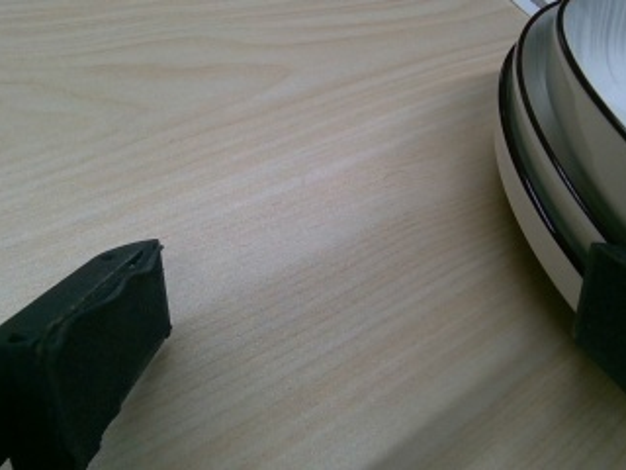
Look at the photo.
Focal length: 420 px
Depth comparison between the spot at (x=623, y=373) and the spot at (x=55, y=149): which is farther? the spot at (x=55, y=149)
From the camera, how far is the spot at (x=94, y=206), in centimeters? approximately 11.9 cm
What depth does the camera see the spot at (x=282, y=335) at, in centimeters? approximately 10.9 cm
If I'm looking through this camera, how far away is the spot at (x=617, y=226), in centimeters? approximately 8.2 cm
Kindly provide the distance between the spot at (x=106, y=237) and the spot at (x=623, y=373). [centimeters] approximately 12.2 cm
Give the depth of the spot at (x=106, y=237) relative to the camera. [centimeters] approximately 11.5 cm
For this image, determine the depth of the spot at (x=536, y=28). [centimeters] approximately 12.7 cm
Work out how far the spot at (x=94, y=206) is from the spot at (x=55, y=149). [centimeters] approximately 2.4 cm
